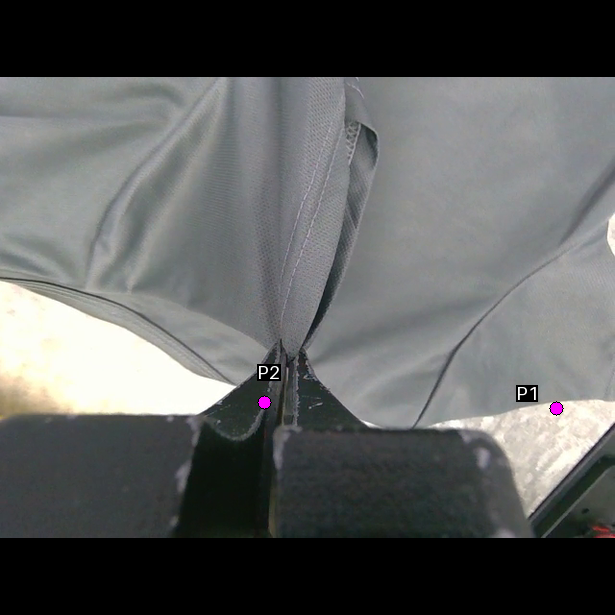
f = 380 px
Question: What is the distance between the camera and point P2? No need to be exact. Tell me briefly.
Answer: That's 9 centimeters.

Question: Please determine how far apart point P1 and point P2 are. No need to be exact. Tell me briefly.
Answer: Close to 29 centimeters.

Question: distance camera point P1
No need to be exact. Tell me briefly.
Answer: It's 29 centimeters away.

